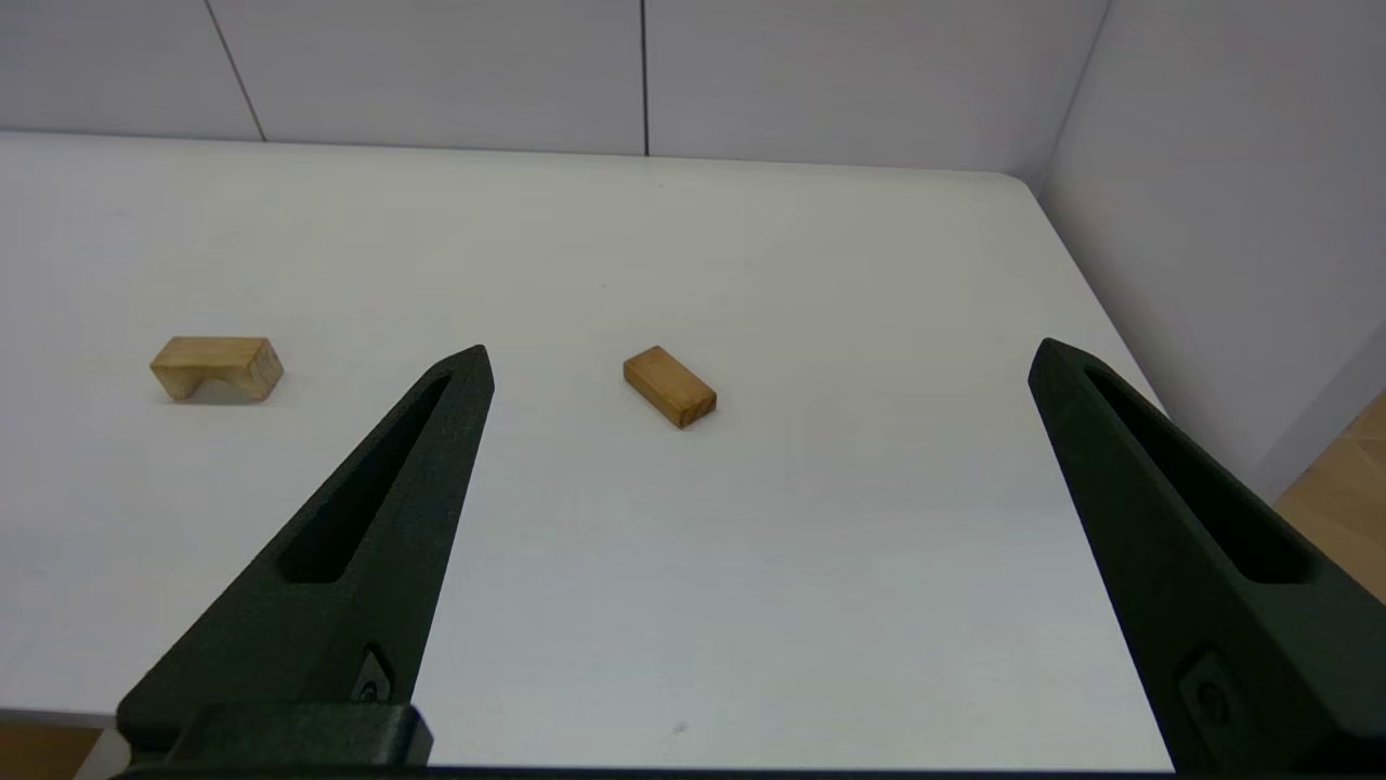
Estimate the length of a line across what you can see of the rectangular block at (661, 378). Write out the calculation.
Physical span: about 5.9 cm
Opposite edges: (636, 355), (703, 417)
Span in pixels = sqrt((703 - 636)^2 + (417 - 355)^2) = 91 px
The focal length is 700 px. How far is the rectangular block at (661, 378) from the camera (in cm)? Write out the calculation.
Distance = focal length * physical span / span in pixels = 700 * 5.9 / 91 = 45.4 cm
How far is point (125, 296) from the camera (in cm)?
52.5
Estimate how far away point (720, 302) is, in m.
0.528
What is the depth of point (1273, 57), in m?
0.412
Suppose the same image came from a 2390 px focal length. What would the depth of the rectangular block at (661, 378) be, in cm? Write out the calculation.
Distance = focal length * physical span / span in pixels = 2390 * 5.9 / 91 = 155.0 cm
